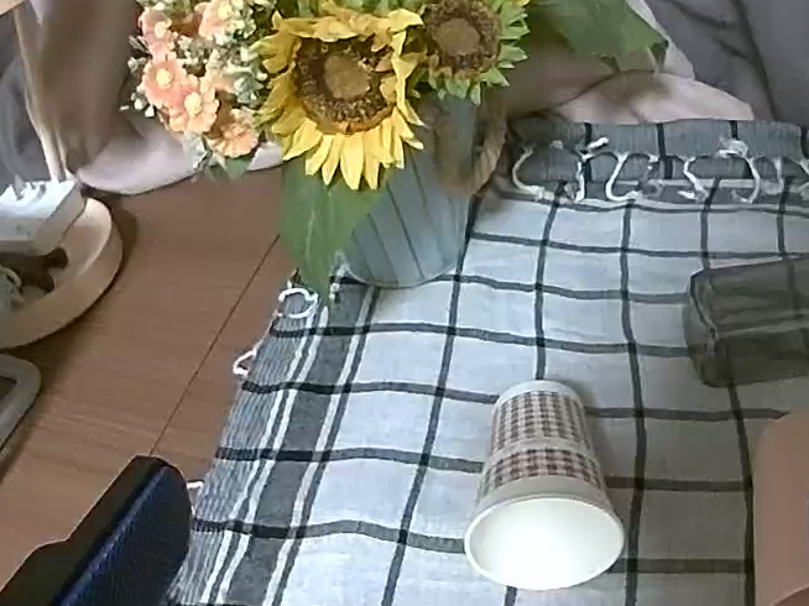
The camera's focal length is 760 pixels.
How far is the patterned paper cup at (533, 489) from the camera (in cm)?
34.9
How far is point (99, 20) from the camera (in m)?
0.643
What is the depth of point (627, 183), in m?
0.612
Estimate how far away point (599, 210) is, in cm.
60.3
